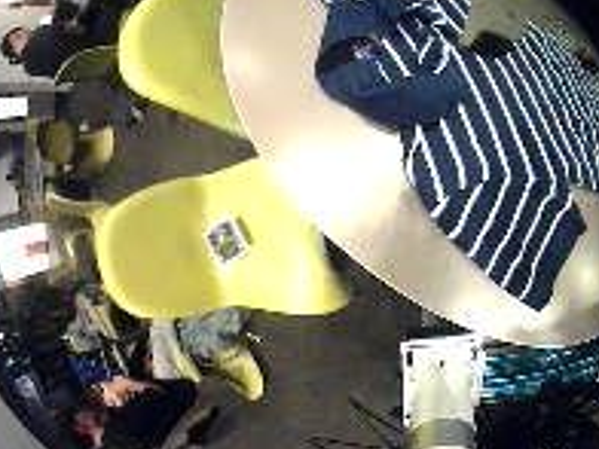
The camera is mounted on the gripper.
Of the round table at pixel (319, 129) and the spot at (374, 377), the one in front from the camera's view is the round table at pixel (319, 129).
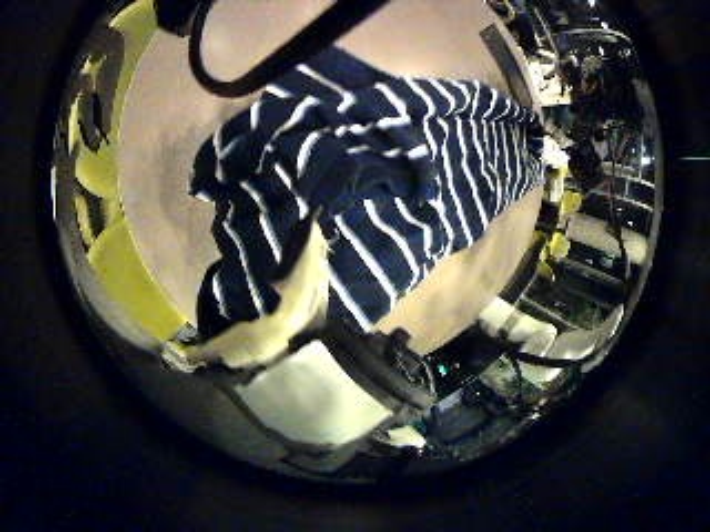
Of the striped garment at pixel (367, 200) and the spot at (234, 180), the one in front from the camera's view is the spot at (234, 180).
